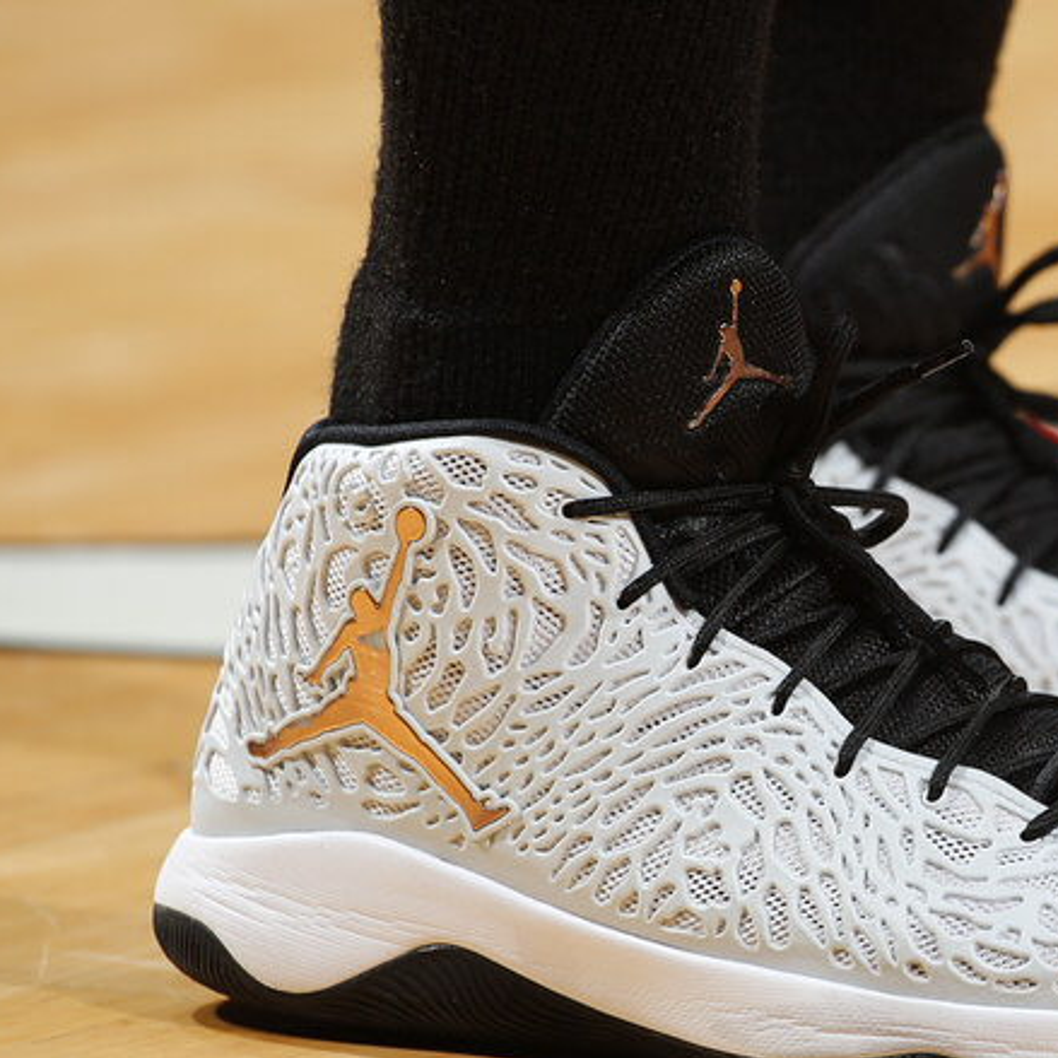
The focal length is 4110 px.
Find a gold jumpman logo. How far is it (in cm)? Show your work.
Pixel: (374, 685)
Endpoints: (398, 512), (473, 830)
Size in pixels = sqrt((473 - 398)^2 + (830 - 512)^2) = 327 px
Real size: about 7.8 cm
Distance from the camera = focal length * real size / size in pixels = 4110 * 7.8 / 327 = 98.0 cm
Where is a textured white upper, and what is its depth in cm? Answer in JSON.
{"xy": [726, 774], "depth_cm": 97.3}
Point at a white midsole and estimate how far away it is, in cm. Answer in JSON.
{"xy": [678, 986], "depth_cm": 97.4}
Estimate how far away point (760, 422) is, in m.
0.99
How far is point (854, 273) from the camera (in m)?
1.14
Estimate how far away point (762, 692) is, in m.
0.98
